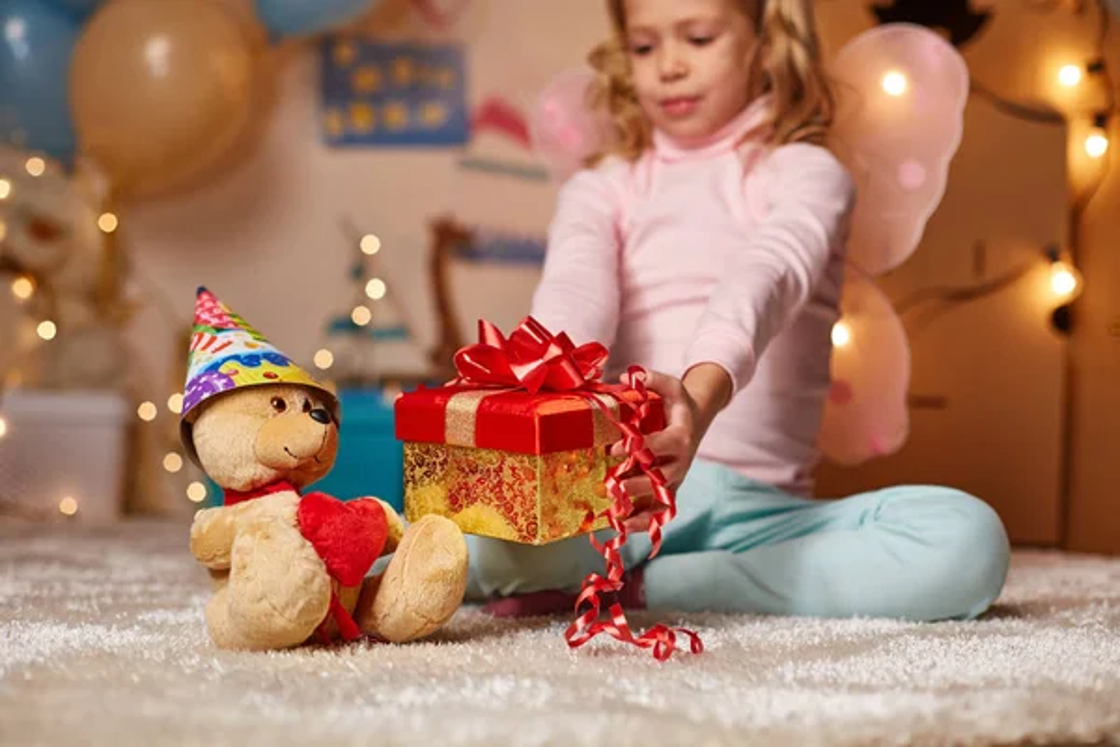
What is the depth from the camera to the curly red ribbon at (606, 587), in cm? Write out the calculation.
Edges: (606, 391), (656, 660)
True span across the line of sight ≈ 19.2 cm
Apparent span = √((656 − 606)² + (660 − 391)²) = 274 px
Focal length ≈ 1290 px
Depth = focal length × true span ÷ apparent span = 1290 × 19.2 ÷ 274 = 90.4 cm
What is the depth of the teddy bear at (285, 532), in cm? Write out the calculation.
Edges: (218, 298), (218, 647)
True span across the line of sight ≈ 24.7 cm
Apparent span = 647 − 298 = 349 px
Depth = focal length × true span ÷ apparent span = 1290 × 24.7 ÷ 349 = 91.3 cm
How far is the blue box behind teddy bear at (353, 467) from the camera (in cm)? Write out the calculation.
Edges: (207, 482), (403, 487)
True span across the line of sight ≈ 29.8 cm
Apparent span = √((403 − 207)² + (487 − 482)²) = 196 px
Depth = focal length × true span ÷ apparent span = 1290 × 29.8 ÷ 196 = 196.1 cm
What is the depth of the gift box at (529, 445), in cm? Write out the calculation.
Edges: (393, 419), (665, 419)
True span across the line of sight ≈ 19.3 cm
Apparent span = 665 − 393 = 272 px
Depth = focal length × true span ÷ apparent span = 1290 × 19.3 ÷ 272 = 91.5 cm
